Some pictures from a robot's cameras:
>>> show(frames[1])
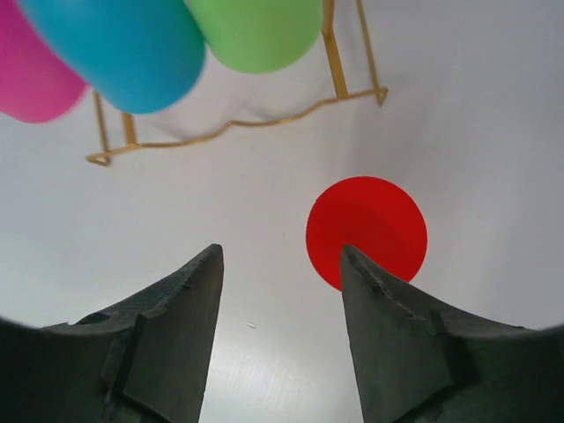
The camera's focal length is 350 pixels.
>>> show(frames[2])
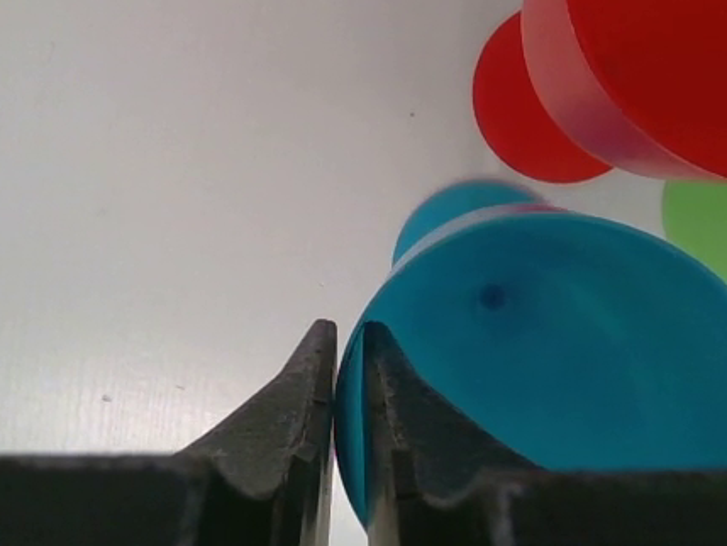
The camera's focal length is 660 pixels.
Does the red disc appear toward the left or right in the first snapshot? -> right
